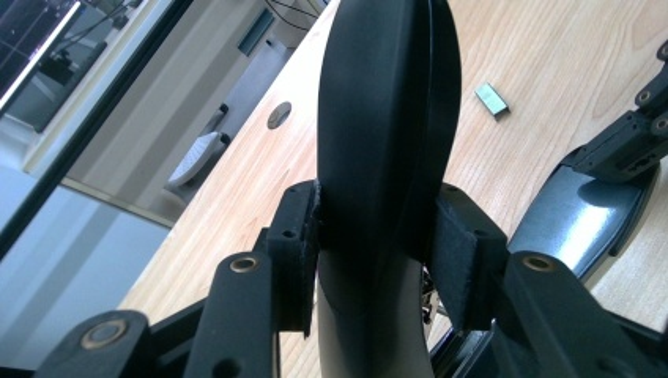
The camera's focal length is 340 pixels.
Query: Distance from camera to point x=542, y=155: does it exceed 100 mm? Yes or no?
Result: Yes
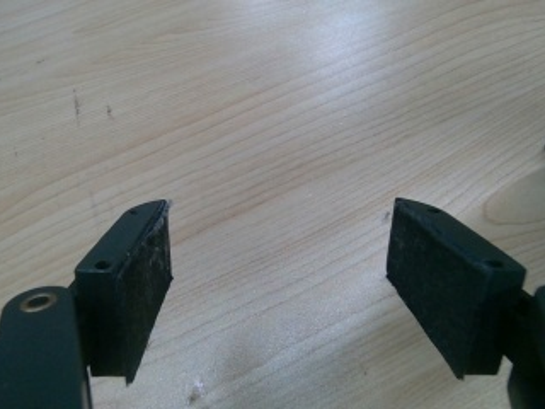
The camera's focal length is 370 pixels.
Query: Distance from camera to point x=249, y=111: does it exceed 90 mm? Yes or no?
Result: Yes
